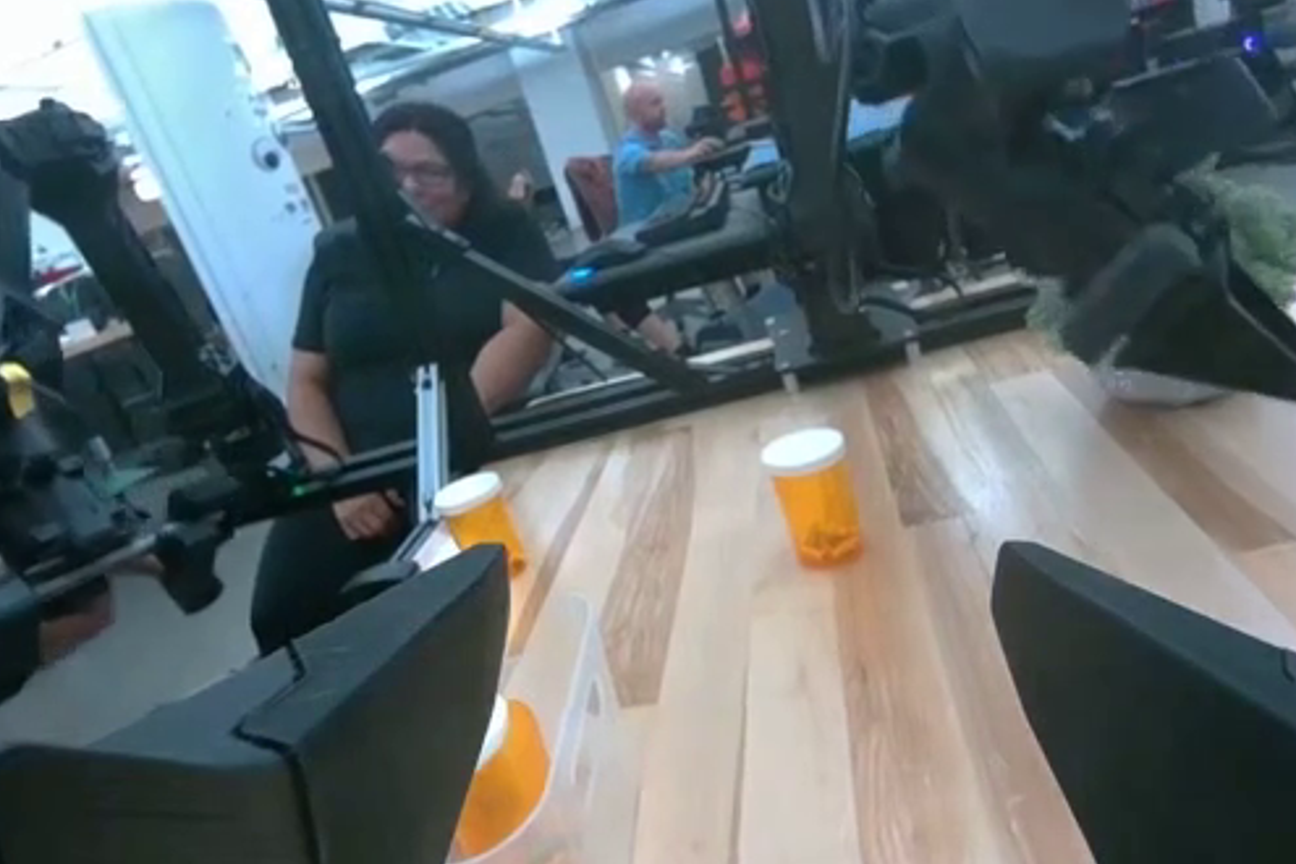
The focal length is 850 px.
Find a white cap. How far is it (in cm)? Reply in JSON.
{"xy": [807, 451], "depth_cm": 45.1}
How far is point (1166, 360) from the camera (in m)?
0.35
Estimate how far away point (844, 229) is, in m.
0.68
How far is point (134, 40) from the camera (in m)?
3.57
